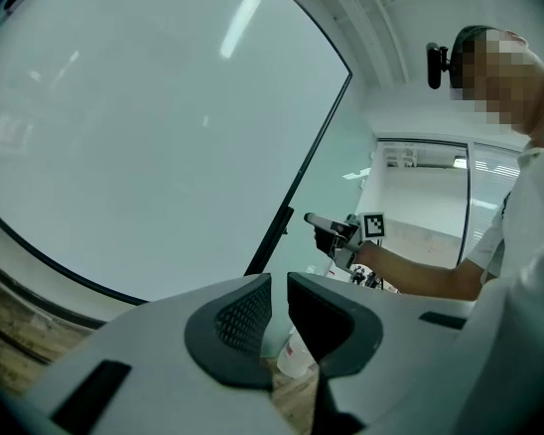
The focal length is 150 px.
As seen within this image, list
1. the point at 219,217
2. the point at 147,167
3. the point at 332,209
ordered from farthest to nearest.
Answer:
the point at 332,209
the point at 219,217
the point at 147,167

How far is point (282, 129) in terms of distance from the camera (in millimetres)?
308

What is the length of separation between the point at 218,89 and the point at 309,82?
258 mm

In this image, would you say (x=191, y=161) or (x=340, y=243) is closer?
(x=191, y=161)

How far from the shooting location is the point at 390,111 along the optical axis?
3.573 ft

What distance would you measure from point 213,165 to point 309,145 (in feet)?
0.835

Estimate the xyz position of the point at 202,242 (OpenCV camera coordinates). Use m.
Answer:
(-0.135, 0.051, 0.279)

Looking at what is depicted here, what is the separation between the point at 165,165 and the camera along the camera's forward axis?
8.05 inches

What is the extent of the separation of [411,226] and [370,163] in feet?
5.872

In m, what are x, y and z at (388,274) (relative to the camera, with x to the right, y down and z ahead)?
(0.272, 0.141, 0.293)

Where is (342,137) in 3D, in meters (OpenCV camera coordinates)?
(0.519, -0.577, 0.939)

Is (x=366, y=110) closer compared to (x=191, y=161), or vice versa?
(x=191, y=161)

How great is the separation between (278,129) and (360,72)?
2052 mm

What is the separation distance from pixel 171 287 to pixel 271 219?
264mm

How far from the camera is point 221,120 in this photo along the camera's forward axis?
232 millimetres

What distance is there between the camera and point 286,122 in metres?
0.308

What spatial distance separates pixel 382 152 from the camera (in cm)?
209.4

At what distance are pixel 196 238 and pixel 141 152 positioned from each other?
176 millimetres

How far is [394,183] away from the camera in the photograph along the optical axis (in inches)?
91.25

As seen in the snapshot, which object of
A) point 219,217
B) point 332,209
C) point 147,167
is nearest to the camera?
point 147,167

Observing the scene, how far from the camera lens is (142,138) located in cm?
16.9

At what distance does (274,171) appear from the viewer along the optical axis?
330 mm

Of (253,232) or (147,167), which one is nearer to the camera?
(147,167)
